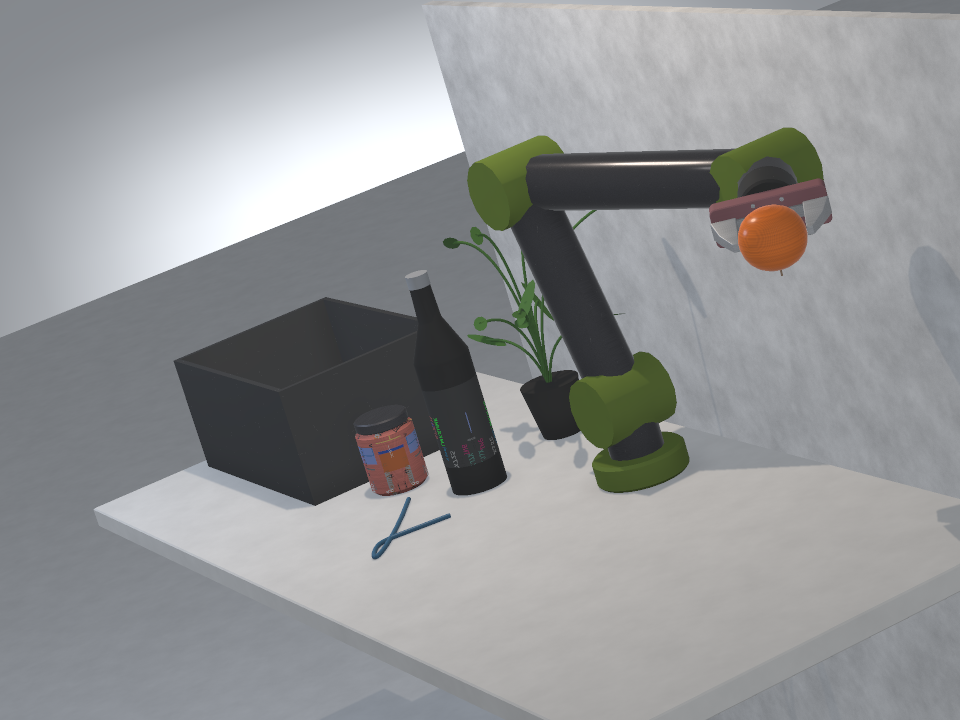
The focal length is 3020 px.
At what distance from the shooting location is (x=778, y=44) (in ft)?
12.284

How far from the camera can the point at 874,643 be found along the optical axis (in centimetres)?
411.5

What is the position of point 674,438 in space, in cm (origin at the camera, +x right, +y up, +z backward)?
(24.9, -10.0, -386.2)

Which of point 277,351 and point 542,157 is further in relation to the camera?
point 277,351

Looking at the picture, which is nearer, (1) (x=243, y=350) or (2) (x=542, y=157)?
(2) (x=542, y=157)

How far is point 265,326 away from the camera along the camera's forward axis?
176.67 inches

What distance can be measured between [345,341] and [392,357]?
348mm

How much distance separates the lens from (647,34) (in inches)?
158.42

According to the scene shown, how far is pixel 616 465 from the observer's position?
12.554ft

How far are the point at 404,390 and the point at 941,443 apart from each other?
2.638 ft

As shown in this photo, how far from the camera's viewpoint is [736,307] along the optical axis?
4.095 metres

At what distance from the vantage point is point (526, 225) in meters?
3.818

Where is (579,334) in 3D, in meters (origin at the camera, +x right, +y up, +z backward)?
(0.126, 0.032, -3.815)

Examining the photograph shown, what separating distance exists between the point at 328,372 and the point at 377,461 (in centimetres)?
15.0

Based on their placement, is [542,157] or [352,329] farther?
[352,329]

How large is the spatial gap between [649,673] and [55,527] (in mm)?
3632

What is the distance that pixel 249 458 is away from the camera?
4.306m
